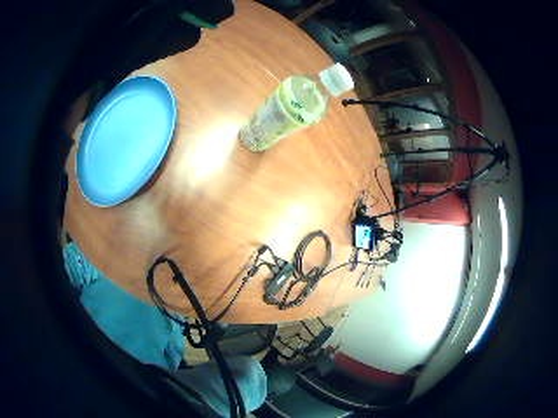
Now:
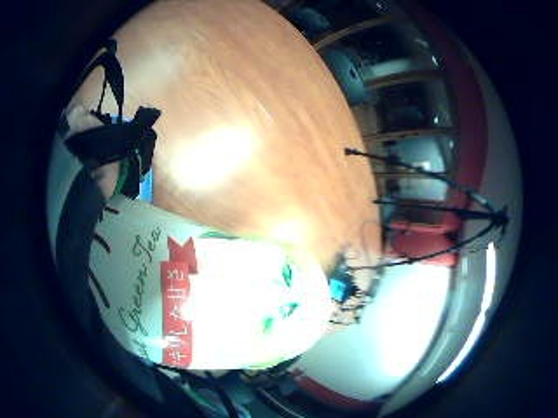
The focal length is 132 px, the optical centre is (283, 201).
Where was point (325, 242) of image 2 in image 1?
[342, 186]
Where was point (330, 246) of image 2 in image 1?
[348, 190]
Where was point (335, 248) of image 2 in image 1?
[353, 193]
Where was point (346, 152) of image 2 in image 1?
[344, 104]
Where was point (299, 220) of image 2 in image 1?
[313, 157]
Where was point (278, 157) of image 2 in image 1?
hidden
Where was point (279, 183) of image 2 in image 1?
hidden
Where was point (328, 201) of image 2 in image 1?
[337, 144]
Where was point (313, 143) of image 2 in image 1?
hidden
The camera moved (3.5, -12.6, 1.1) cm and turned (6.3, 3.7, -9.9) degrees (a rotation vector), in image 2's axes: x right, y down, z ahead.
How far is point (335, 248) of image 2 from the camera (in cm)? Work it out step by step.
Match in image 1: (353, 193)
Lens distortion: too large to triangulate
Depth by eye ≈ 51.8 cm
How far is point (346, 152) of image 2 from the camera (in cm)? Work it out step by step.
Match in image 1: (344, 104)
Lens distortion: too large to triangulate
Depth by eye ≈ 55.2 cm
